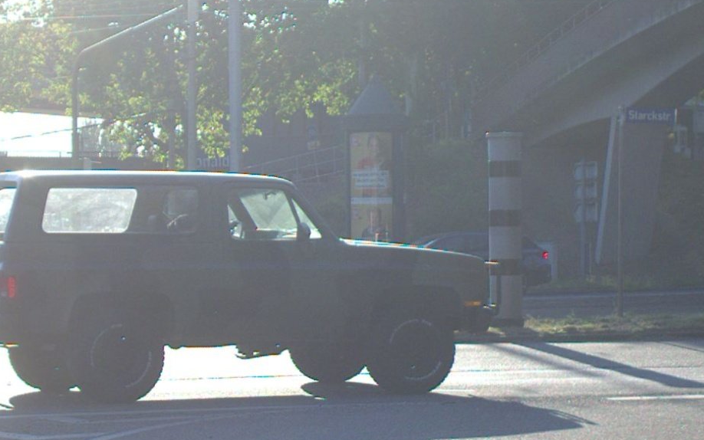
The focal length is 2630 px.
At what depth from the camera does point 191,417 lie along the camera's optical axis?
20.0 metres

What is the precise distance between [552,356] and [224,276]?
7.29 meters

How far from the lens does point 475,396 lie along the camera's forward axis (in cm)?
2282

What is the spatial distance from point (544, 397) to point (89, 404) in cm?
400

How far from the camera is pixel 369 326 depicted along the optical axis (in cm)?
2249

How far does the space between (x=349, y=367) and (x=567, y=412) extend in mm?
2414

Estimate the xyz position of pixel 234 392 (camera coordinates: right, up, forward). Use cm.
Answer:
(-103, -151, 2305)

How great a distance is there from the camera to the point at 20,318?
2134cm

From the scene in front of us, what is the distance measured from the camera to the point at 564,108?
78.7 m

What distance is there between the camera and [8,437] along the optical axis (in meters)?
18.5

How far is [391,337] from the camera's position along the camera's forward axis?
22.7 metres

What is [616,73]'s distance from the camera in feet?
236

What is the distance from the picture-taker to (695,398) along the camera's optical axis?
22782 mm

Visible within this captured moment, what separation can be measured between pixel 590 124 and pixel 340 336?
180ft

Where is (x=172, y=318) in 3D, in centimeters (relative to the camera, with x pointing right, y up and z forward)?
(-150, -82, 2189)

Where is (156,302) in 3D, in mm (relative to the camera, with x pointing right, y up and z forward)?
(-1625, -681, 21790)

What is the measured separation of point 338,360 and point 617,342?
798 cm

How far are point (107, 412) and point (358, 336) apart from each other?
8.97 feet
